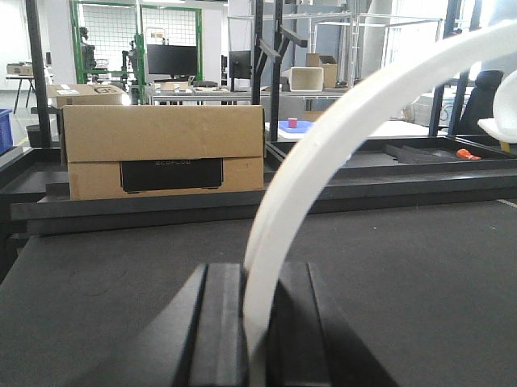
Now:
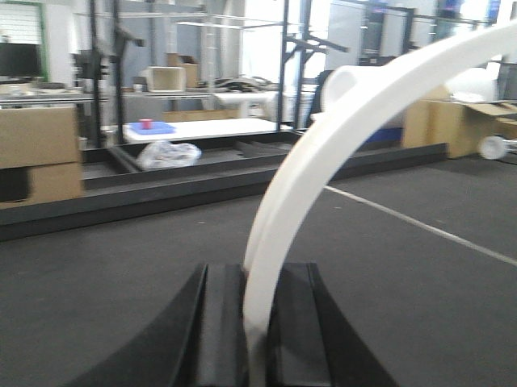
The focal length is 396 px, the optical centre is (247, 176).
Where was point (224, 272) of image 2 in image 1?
on the gripper
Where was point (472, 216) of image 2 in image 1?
out of view
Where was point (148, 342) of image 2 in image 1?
on the gripper
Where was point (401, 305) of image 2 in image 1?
[507, 333]
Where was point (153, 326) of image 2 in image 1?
on the gripper
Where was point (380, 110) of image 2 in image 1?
moved
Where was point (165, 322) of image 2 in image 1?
on the gripper
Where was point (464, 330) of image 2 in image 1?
out of view
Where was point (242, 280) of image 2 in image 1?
on the gripper
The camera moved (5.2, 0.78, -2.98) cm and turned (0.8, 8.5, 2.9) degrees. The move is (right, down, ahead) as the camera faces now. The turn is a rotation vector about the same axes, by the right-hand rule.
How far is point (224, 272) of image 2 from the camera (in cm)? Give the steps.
Match in image 1: it moves with the camera, so can't triangulate
Depth ≈ 10.2 cm
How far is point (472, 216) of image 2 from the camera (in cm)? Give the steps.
Match in image 1: out of view, so can't triangulate
Depth ≈ 101.9 cm
